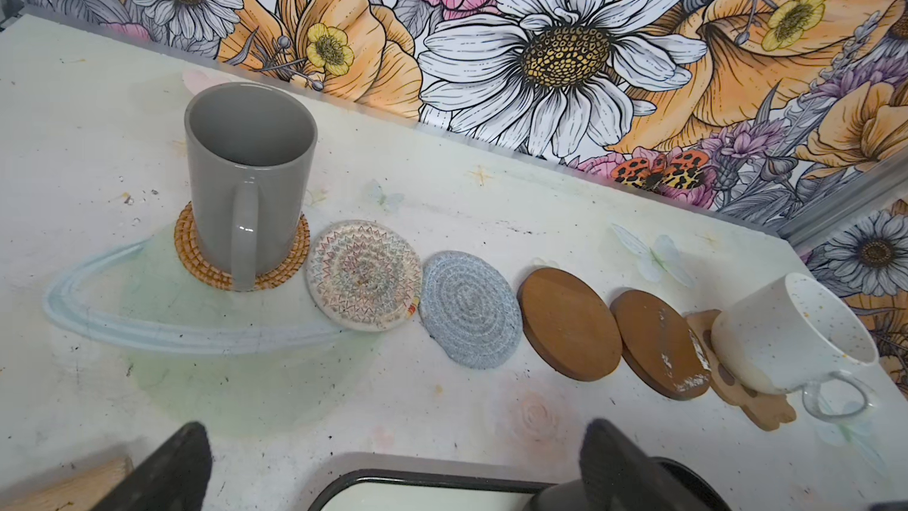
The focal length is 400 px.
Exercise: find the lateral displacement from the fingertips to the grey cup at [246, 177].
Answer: 3.4 inches left
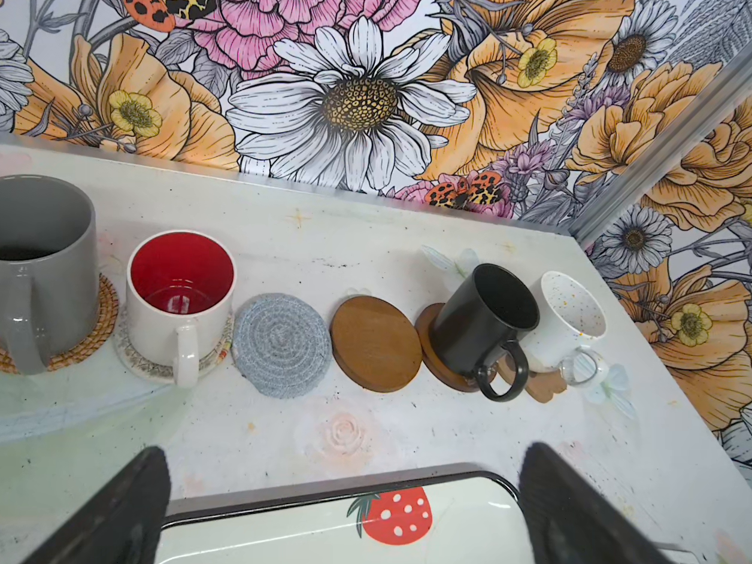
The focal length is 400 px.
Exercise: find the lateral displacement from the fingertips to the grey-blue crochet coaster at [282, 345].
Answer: 2.5 inches left
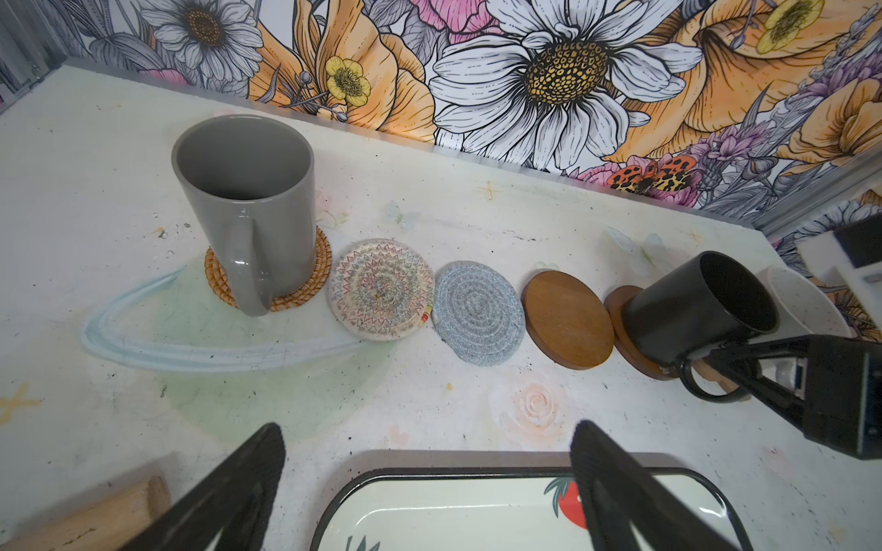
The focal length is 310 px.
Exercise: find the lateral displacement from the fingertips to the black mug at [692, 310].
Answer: 9.8 inches right
